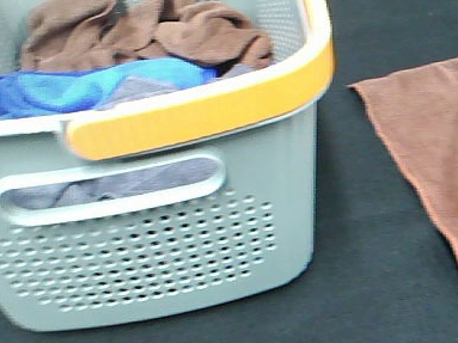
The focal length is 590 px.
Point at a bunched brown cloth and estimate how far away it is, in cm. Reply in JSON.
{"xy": [138, 29], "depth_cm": 58.7}
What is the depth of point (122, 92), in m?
0.469
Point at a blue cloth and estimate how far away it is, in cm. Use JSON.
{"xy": [91, 84], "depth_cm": 50.0}
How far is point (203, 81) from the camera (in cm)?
53.1
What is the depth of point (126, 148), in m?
0.290
